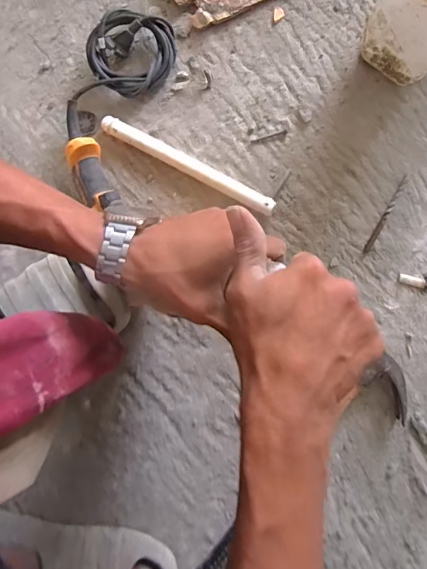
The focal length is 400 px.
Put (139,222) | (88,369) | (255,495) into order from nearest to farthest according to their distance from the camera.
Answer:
(255,495)
(139,222)
(88,369)

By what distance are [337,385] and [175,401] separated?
11.83 inches

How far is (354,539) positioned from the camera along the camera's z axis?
0.505 meters

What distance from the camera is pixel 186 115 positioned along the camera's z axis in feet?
1.601

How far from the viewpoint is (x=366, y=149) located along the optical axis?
1.529 ft

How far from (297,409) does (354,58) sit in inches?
17.44

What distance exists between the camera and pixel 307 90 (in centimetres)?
46.7

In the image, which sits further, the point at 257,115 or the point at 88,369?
the point at 257,115

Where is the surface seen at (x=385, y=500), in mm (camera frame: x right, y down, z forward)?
(198, 227, 500)

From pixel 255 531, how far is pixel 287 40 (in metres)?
0.504

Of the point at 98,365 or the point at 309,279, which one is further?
the point at 98,365

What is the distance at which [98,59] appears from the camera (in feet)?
1.524

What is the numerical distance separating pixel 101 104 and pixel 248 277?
375 millimetres

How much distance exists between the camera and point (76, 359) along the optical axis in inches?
13.15

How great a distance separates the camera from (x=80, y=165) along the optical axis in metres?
0.468

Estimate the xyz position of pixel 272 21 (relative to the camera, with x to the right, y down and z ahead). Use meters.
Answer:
(0.077, -0.358, 0.463)

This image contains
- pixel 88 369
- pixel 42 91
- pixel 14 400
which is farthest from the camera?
pixel 42 91

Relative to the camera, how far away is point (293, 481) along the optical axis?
9.59 inches

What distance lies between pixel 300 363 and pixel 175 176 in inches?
12.94

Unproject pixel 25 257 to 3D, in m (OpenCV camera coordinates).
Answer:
(-0.226, -0.047, 0.542)

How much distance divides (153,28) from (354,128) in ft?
0.963

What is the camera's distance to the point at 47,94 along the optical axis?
0.508 metres

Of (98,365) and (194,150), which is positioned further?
(194,150)
